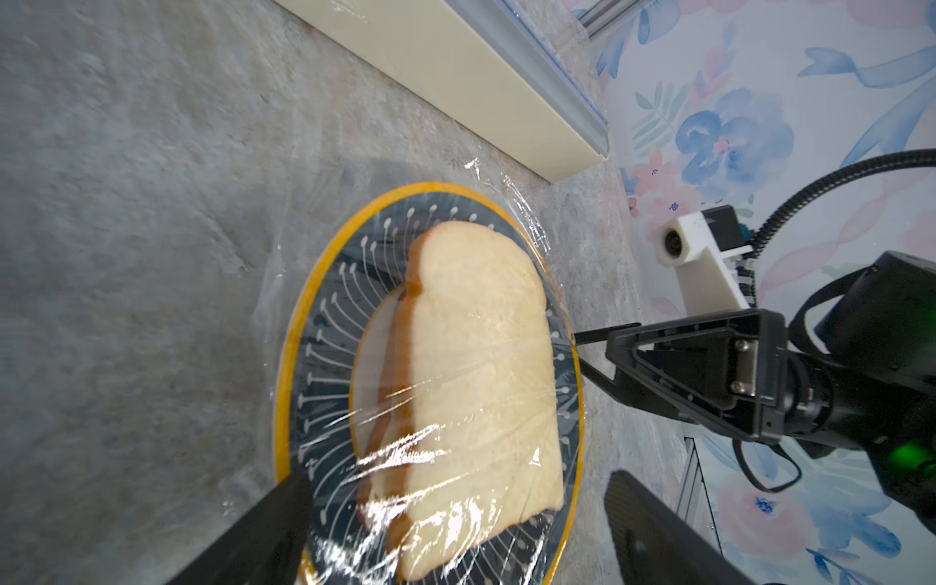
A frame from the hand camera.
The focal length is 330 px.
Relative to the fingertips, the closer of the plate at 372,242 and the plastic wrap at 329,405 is the plastic wrap.
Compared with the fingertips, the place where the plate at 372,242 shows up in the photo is higher.
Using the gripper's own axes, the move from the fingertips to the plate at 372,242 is 1.3 inches to the left, 1.9 inches up and 2.2 inches forward.
